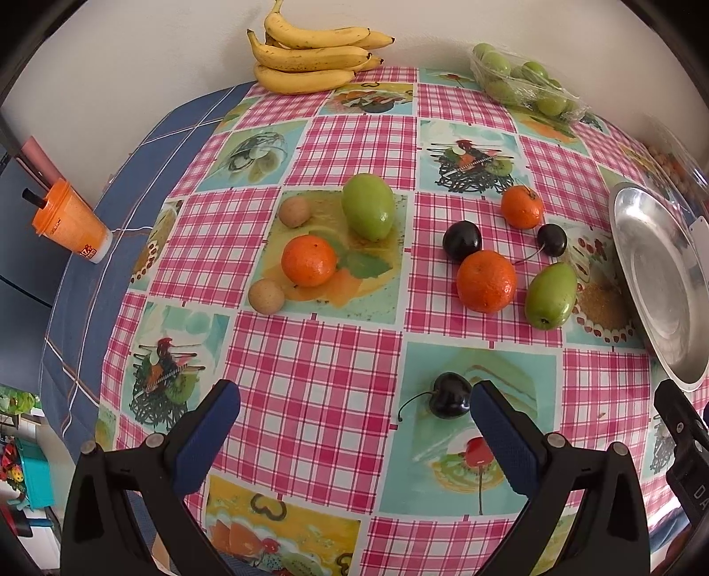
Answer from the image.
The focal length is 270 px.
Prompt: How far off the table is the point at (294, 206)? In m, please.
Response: Its height is 0.020 m.

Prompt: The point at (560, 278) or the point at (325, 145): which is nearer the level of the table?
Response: It's the point at (325, 145).

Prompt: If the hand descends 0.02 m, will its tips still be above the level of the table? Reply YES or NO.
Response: YES.

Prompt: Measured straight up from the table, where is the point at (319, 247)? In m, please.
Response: Its height is 0.026 m.

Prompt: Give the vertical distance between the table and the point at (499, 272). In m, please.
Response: It's 0.034 m up.

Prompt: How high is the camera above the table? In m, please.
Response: The camera is at 0.174 m.

